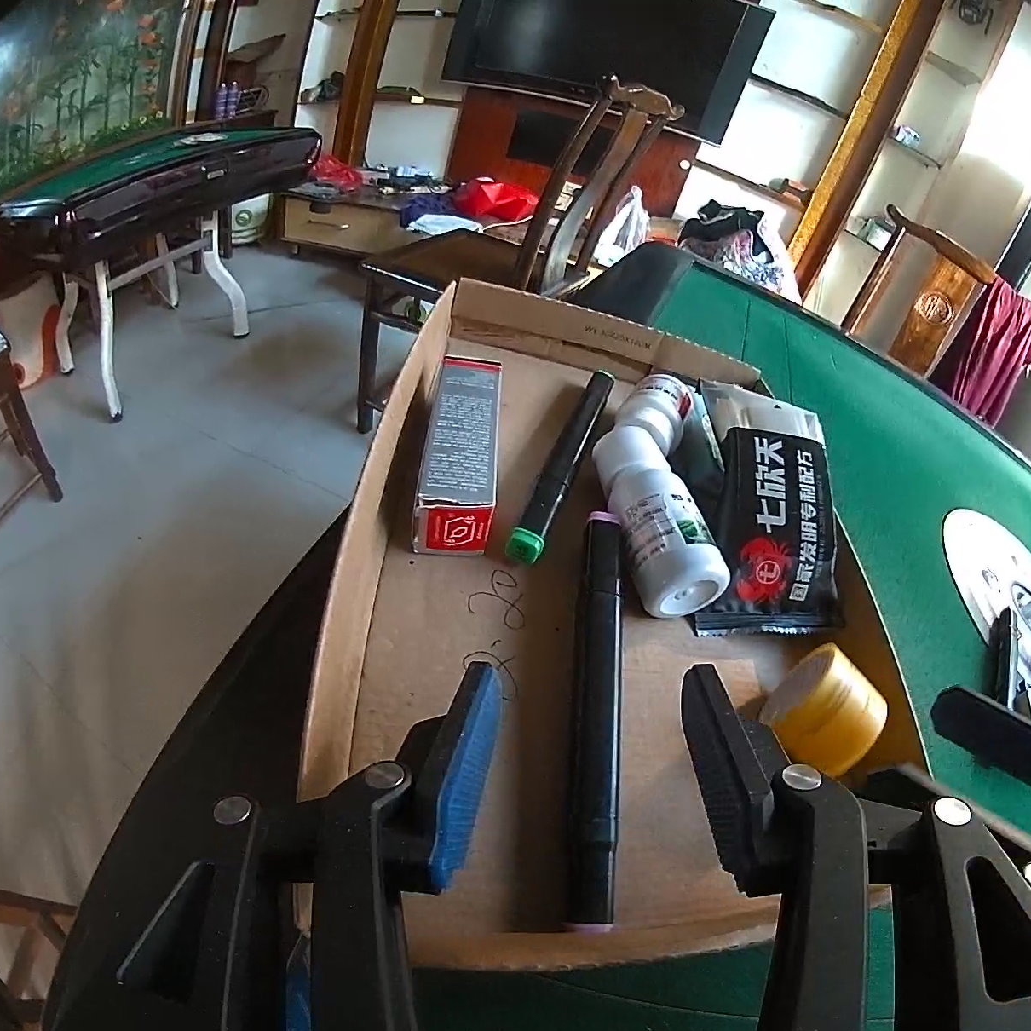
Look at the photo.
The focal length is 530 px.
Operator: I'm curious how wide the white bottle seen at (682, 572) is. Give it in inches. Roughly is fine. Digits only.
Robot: 1
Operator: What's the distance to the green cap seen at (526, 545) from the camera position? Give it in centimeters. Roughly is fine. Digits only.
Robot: 18
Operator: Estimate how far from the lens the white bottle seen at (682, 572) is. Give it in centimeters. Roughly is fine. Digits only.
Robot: 18
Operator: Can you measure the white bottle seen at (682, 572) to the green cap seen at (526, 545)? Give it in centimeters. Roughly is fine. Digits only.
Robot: 5
